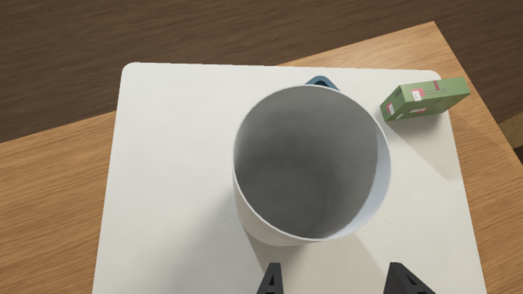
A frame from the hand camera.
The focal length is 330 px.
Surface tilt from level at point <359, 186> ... 90 deg
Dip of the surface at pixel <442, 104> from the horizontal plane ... 90 deg
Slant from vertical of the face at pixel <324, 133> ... 0 deg
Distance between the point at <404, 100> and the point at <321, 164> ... 11.9 centimetres
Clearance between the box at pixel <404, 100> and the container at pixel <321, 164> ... 11.6 centimetres
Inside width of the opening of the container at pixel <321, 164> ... 10.0 centimetres
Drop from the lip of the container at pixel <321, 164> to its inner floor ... 16.6 centimetres
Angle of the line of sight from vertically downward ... 19 deg
